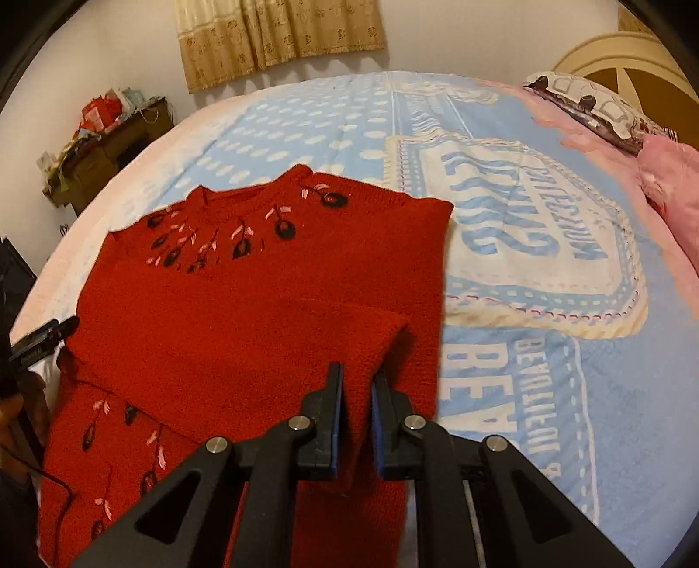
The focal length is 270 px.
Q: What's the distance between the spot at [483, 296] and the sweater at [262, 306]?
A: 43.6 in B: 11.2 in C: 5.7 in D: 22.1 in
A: C: 5.7 in
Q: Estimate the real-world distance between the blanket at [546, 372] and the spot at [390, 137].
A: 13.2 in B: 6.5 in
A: A: 13.2 in
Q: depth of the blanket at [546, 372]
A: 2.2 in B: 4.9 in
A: B: 4.9 in
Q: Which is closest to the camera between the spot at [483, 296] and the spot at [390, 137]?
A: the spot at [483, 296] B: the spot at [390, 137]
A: A: the spot at [483, 296]
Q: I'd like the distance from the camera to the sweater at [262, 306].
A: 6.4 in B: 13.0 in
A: A: 6.4 in
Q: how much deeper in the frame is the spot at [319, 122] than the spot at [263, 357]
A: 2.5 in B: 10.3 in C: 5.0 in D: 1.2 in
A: B: 10.3 in
